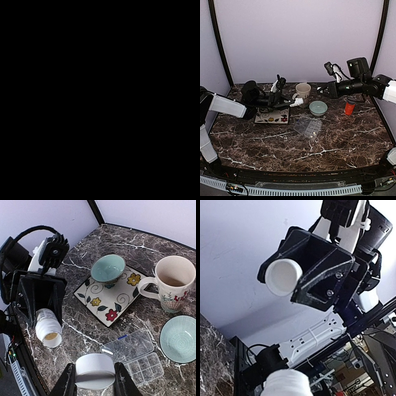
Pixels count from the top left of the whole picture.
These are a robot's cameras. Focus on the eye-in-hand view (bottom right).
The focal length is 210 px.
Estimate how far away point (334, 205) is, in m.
0.171
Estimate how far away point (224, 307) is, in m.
0.726
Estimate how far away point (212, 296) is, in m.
0.697
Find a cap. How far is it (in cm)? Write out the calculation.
Pixel: (284, 276)
Opposite edges: (267, 268), (296, 284)
Size in pixels = sqrt((296 - 267)^2 + (284 - 268)^2) = 33 px
Physical size: about 2.6 cm
Depth = focal length * physical size / size in pixels = 210 * 2.6 / 33 = 16.5 cm
